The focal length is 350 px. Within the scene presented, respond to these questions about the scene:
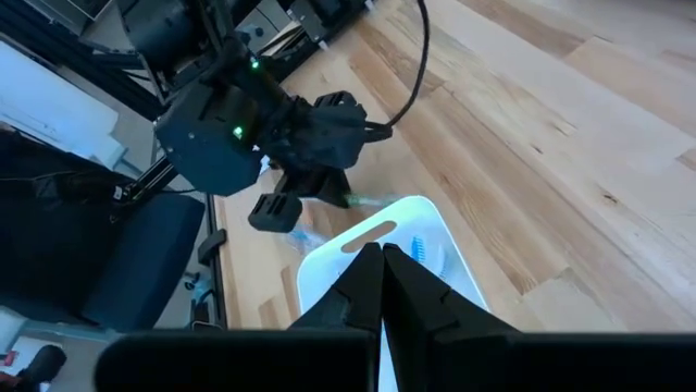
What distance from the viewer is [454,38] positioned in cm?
46.9

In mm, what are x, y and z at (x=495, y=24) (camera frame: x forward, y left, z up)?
(439, -184, 218)

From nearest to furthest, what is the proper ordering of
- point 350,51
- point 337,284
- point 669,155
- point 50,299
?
point 337,284, point 669,155, point 350,51, point 50,299

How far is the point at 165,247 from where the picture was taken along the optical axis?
124.3cm

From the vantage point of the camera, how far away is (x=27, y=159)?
1.194 metres

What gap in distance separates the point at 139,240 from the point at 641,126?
1498 millimetres

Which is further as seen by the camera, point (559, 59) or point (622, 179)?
point (559, 59)

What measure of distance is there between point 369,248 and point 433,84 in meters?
0.399

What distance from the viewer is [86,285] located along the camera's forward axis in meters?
1.306

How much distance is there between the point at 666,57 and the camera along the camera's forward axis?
1.011 feet

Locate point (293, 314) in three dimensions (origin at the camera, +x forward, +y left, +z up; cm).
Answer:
(40.4, 6.4, -13.3)

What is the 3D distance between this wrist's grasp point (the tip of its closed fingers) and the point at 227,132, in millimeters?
182

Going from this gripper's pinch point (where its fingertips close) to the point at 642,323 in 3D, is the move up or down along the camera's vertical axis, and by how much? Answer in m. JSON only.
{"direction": "down", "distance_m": 0.067}

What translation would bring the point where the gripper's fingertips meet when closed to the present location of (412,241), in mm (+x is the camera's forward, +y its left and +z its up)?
(196, -45, -18)

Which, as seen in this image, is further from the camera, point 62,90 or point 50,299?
point 62,90

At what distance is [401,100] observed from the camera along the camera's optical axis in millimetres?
469

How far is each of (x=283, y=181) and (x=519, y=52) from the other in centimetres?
30.3

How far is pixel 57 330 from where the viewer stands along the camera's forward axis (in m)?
1.229

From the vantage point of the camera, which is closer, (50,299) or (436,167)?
(436,167)

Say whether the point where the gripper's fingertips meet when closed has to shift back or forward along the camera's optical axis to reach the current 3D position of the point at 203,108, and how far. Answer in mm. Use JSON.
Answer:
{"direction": "forward", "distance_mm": 145}

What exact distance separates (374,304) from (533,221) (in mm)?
286

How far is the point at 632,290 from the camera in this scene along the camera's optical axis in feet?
0.814

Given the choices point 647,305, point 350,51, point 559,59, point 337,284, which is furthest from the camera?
point 350,51

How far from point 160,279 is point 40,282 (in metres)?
0.407

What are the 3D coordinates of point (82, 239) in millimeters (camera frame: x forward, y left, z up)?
(1301, 994, -150)

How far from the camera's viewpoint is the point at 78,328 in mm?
1261

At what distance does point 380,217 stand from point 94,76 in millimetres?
551
